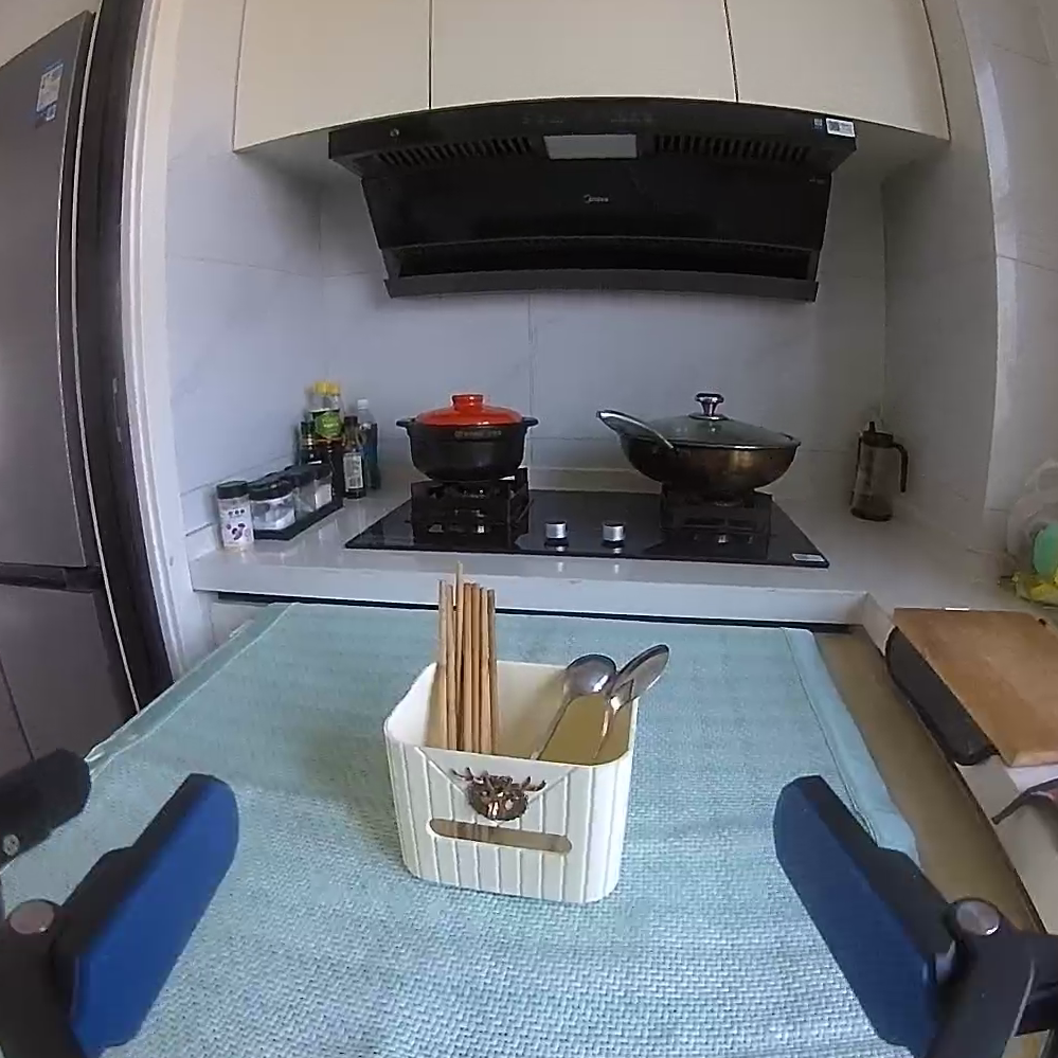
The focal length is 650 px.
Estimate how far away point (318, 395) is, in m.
1.34
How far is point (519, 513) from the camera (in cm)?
117.2
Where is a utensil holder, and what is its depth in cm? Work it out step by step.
Pixel: (499, 824)
Edge pixels: (389, 766), (628, 790)
Size in the image = sqrt((628 - 389)**2 + (790 - 766)**2) = 240 px
Actual size ~ 15.5 cm
Distance = focal length * actual size / size in the image = 650 * 15.5 / 240 = 42.0 cm
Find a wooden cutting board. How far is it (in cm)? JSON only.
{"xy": [1040, 704], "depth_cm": 45.2}
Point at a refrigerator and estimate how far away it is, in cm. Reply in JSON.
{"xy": [11, 518], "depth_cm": 98.9}
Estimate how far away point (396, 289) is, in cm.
125.6
